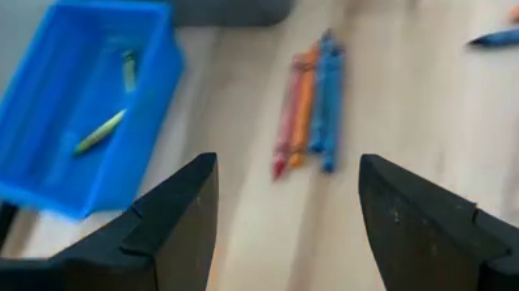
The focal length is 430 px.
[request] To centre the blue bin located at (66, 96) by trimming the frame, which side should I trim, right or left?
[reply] right
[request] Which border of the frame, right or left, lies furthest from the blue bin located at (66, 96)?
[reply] right
